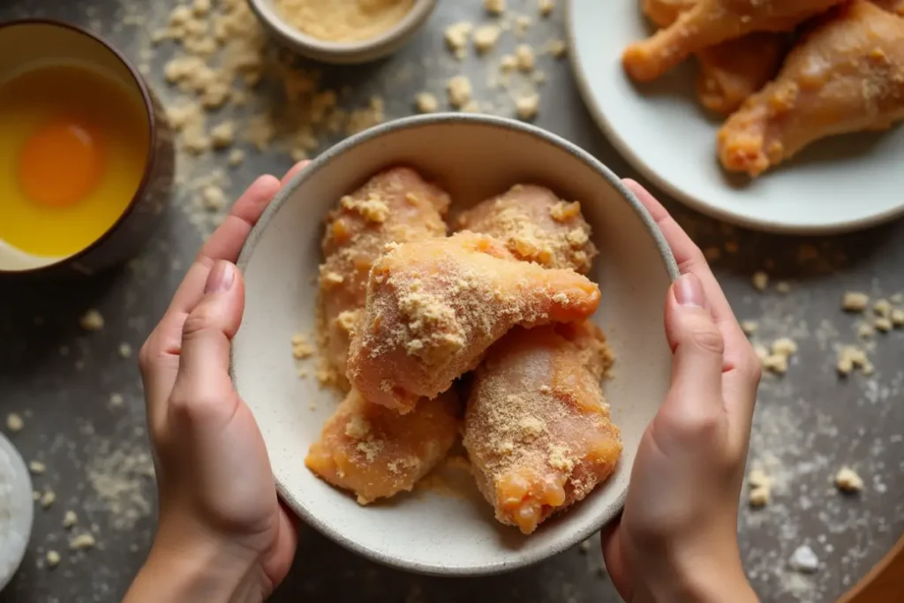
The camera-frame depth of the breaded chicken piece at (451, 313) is 19.0 in.
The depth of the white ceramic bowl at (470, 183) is 22.0 in.
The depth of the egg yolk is 23.4 in.
